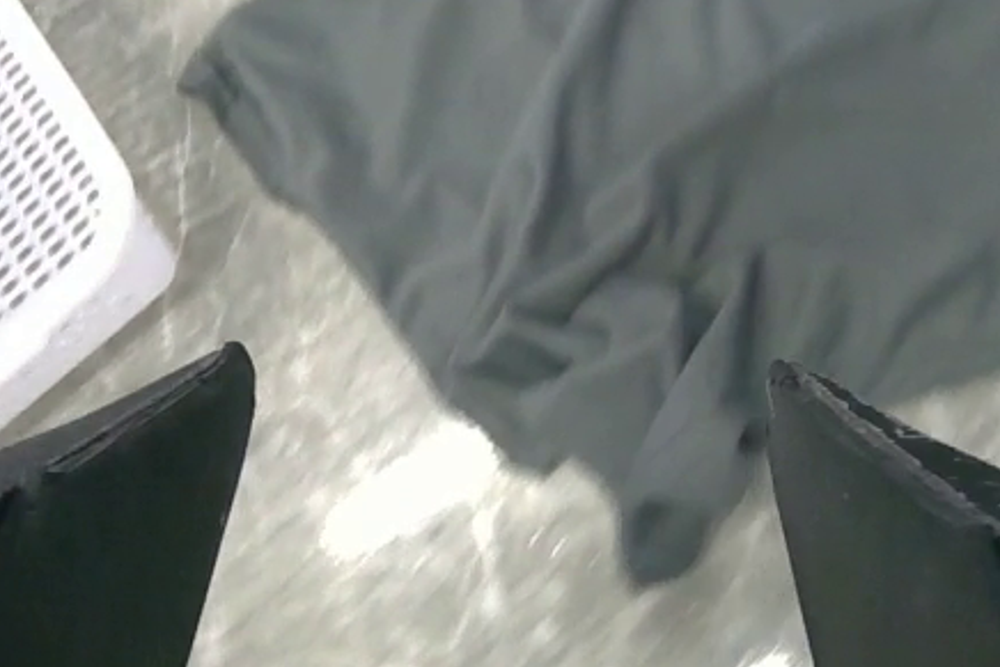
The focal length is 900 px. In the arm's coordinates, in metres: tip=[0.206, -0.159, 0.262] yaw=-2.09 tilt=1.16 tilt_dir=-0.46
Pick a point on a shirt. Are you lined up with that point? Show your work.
Shirt: pixel (799, 58)
Going straight down, the gripper lands at: (610, 468)
Gap right in the picture ≈ 0.090 m
Gap up in the picture ≈ 0.184 m
Picture right, in the arm's axes = (cos(yaw), sin(yaw)) = (cos(-2.09), sin(-2.09)) = (-0.496, -0.868)
Picture up, in the arm's axes = (-sin(yaw), cos(yaw)) = (0.868, -0.496)
Move = gap right × picture right + gap up × picture up = 0.090 × (-0.496, -0.868) + 0.184 × (0.868, -0.496) = (0.115, -0.169) m
New position = tip + move = (0.206, -0.159) + (0.115, -0.169) = (0.321, -0.328) m
Distance to move = √(0.115² + (-0.169)²) = 0.204 m
Lined up (within 0.02 m)? 0.204 ≥ 0.02, so no
